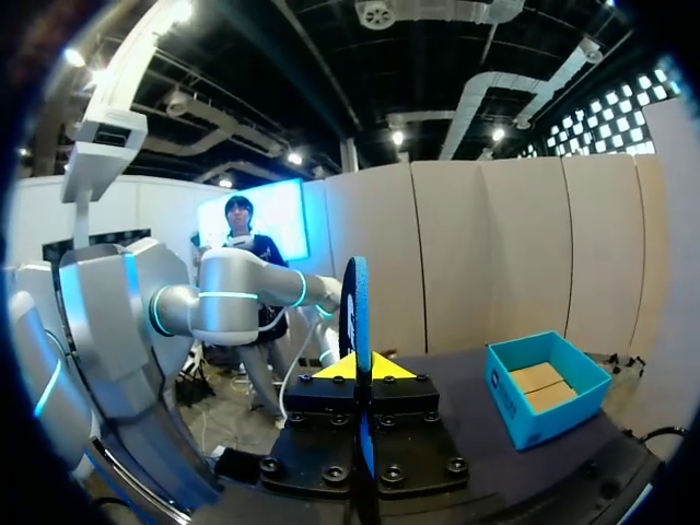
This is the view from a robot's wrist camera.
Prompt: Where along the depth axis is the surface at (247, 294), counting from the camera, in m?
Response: 0.38 metres

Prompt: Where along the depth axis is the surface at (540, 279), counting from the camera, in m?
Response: 1.57 metres

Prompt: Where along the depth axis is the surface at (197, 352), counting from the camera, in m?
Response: 1.75 metres

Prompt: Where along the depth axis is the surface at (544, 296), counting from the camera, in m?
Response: 1.57 metres

